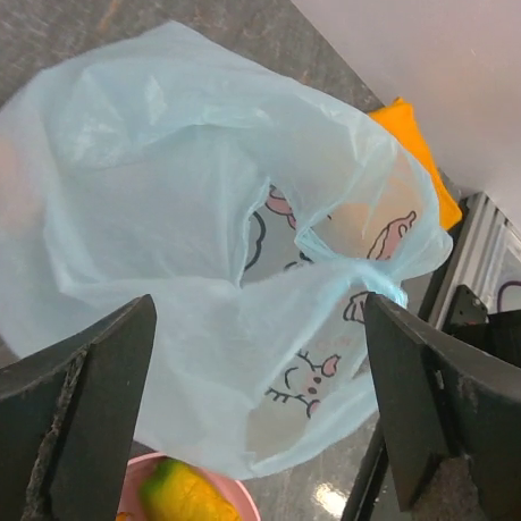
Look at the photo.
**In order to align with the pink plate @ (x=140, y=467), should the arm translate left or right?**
left

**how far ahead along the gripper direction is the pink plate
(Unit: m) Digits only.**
0.014

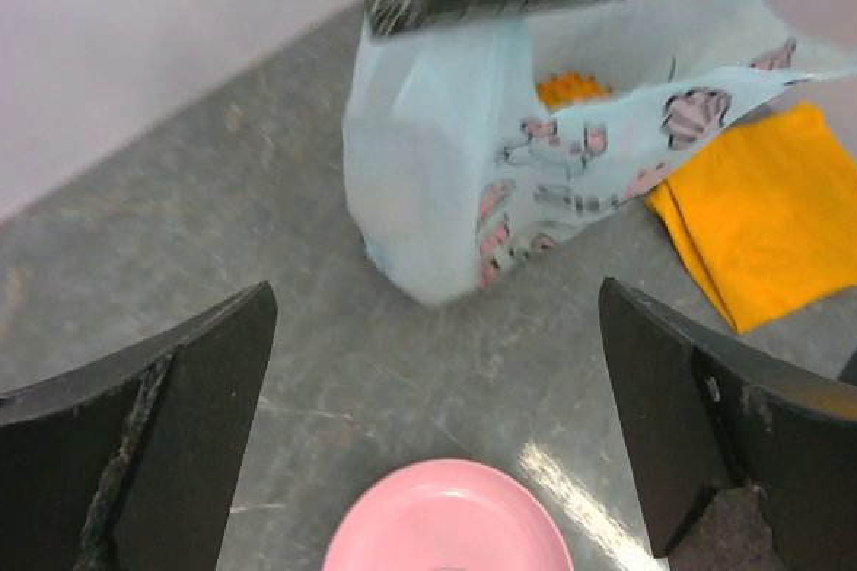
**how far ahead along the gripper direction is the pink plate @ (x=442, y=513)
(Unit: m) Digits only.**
0.035

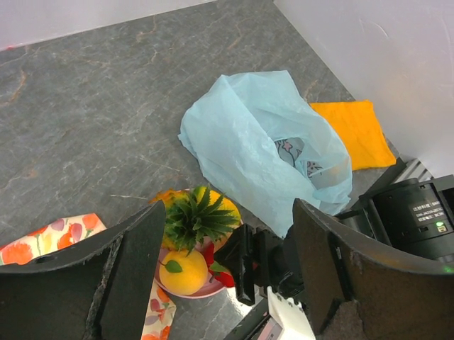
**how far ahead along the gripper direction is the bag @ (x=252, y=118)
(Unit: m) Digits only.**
0.322

